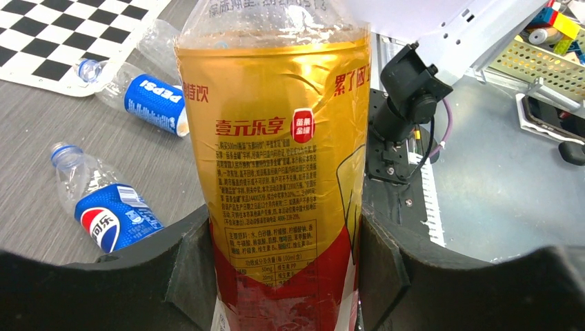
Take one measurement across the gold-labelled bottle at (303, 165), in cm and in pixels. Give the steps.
Actual span ≈ 5.5 cm
Edges: (196, 165), (364, 165)
Span in pixels = 364 - 196 = 168 px
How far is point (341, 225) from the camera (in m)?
0.10
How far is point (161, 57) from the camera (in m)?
0.47
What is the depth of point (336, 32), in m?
0.08
